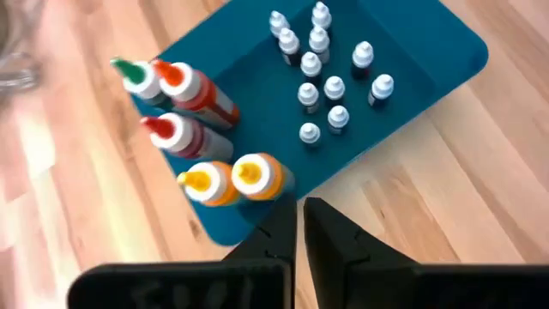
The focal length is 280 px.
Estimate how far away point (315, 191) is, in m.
0.273
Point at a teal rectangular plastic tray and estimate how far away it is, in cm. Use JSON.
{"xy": [430, 51], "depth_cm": 25.0}
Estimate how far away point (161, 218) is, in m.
0.301
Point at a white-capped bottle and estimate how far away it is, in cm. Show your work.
Pixel: (380, 93)
Endpoints: (371, 86), (389, 95)
Apparent size = sqrt((389 - 371)^2 + (95 - 86)^2) = 20 px
Physical size: about 1.8 cm
Distance from the camera = focal length * physical size / apparent size = 280 * 1.8 / 20 = 25.2 cm
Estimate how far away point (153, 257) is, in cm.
29.6
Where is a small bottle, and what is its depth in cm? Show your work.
Pixel: (177, 136)
Endpoints: (180, 156), (192, 119)
Apparent size = sqrt((192 - 180)^2 + (156 - 119)^2) = 39 px
Physical size: about 3.0 cm
Distance from the camera = focal length * physical size / apparent size = 280 * 3.0 / 39 = 21.5 cm
